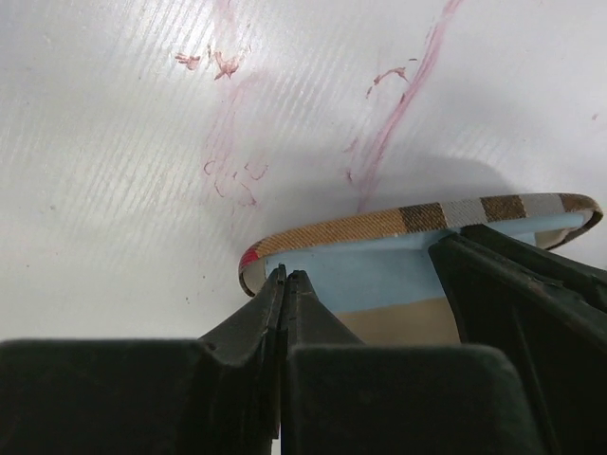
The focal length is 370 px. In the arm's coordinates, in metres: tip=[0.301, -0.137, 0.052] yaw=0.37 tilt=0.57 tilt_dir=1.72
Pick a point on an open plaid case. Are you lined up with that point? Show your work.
Open plaid case: at (379, 227)
Where the gripper would land: (285, 258)
Offset right in the picture: about 0.034 m
Offset up in the picture: about 0.022 m
Picture right, in the arm's axes = (cos(yaw), sin(yaw)) = (cos(0.37), sin(0.37)) = (0.932, 0.362)
Picture up, in the arm's axes = (-sin(yaw), cos(yaw)) = (-0.362, 0.932)
Move = offset right * picture right + offset up * picture up = 0.034 * (0.932, 0.362) + 0.022 * (-0.362, 0.932) = (0.024, 0.033) m
New position = tip + move = (0.301, -0.137) + (0.024, 0.033) = (0.325, -0.104) m
Length of the move = sqrt(0.024^2 + 0.033^2) = 0.041 m
Lined up (within 0.02 m)? 0.041 >= 0.02, so no
